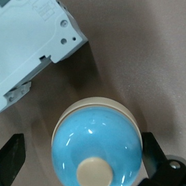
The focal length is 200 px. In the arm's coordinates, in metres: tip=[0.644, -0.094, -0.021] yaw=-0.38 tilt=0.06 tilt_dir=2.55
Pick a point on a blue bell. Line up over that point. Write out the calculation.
Blue bell: at (96, 146)
Spot straight below the gripper: (83, 136)
Gap right in the image ≈ 0.013 m
Gap up in the image ≈ 0.018 m, after correcting for the viewing angle (in raw pixels, the point is below the landing spot)
Image right, in the arm's axes = (cos(yaw), sin(yaw)) = (cos(-0.38), sin(-0.38)) = (0.929, -0.371)
Image up, in the arm's axes = (-sin(yaw), cos(yaw)) = (0.371, 0.929)
Move = gap right × image right + gap up × image up = 0.013 × (0.929, -0.371) + 0.018 × (0.371, 0.929) = (0.019, 0.012) m
New position = tip + move = (0.644, -0.094) + (0.019, 0.012) = (0.663, -0.082) m
Distance to move = √(0.019² + 0.012²) = 0.022 m
Lined up before the move (within 0.02 m)? 0.022 ≥ 0.02, so no
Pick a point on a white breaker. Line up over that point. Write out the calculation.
White breaker: at (2, 38)
Spot straight below the gripper: (83, 136)
Gap right in the image ≈ -0.037 m
Gap up in the image ≈ 0.080 m
Image right, in the arm's axes = (cos(yaw), sin(yaw)) = (cos(-0.38), sin(-0.38)) = (0.929, -0.371)
Image up, in the arm's axes = (-sin(yaw), cos(yaw)) = (0.371, 0.929)
Move = gap right × image right + gap up × image up = -0.037 × (0.929, -0.371) + 0.080 × (0.371, 0.929) = (-0.005, 0.088) m
New position = tip + move = (0.644, -0.094) + (-0.005, 0.088) = (0.639, -0.006) m
Distance to move = √((-0.005)² + 0.088²) = 0.088 m
Lined up before the move (within 0.02 m)? 0.088 ≥ 0.02, so no
